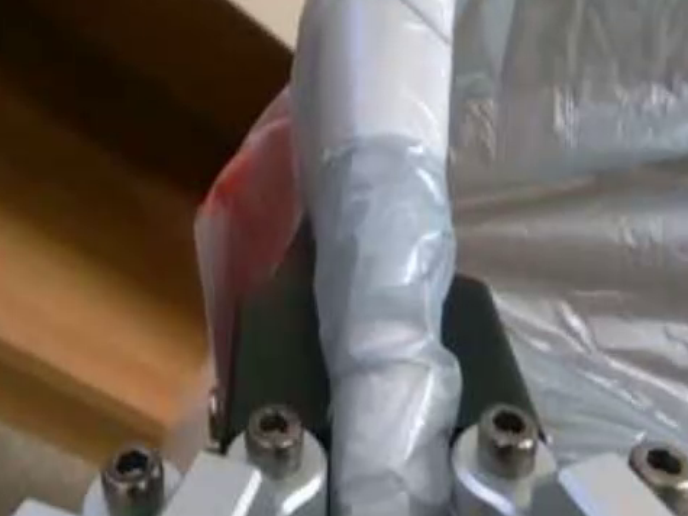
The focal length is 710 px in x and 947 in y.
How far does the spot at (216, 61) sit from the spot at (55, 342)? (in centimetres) 28.5 cm or so.
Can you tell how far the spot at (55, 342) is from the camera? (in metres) Looks like 0.414 m.
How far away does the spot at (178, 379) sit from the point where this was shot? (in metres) Somewhere near 0.471 m.
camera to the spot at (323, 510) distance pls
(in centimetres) I'd estimate 9.5 cm.
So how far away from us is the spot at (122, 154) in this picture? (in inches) 21.7 in, roughly.
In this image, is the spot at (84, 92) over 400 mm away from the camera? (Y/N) Y
